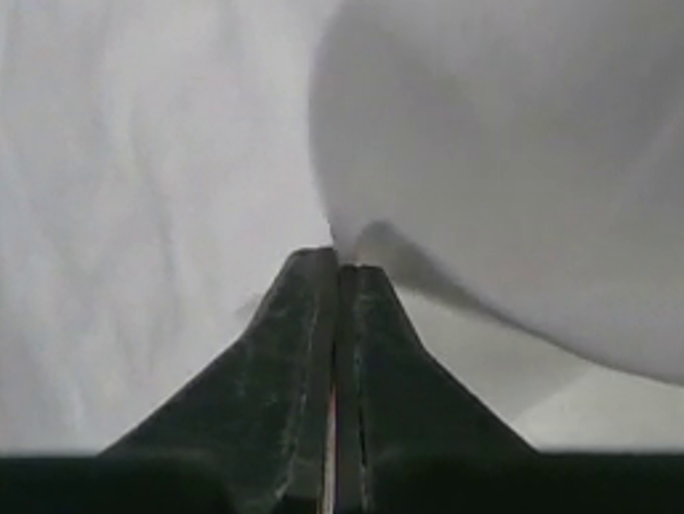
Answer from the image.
> If I drew a straight line from the point at x=448, y=310 to the point at x=666, y=323, how long would it be?
(A) 0.066 meters
(B) 0.044 meters
(C) 0.098 meters
(B) 0.044 meters
> Tell me the depth offset from the point at x=283, y=472 to the point at x=387, y=89.
(A) 0.105 meters
(B) 0.220 meters
(A) 0.105 meters
> Tell me how far into the scene the point at x=666, y=323 sits, measured from the camera.
(A) 0.162 meters
(B) 0.316 meters
(A) 0.162 meters
> Work out how far the point at x=467, y=73 is from the camera's viewpoint.
(A) 0.083 meters
(B) 0.334 meters
(C) 0.167 meters
(D) 0.667 meters
(C) 0.167 meters
> How far is the point at x=448, y=310 from me, looking through this camera?
(A) 0.311 meters
(B) 0.194 meters
(B) 0.194 meters
> distance from camera to the point at x=352, y=355?
(A) 0.104 meters
(B) 0.224 meters
(A) 0.104 meters
> The point at x=99, y=1 is how far from the camera?
(A) 0.117 meters
(B) 0.230 meters
(C) 0.451 meters
(D) 0.887 meters
(B) 0.230 meters
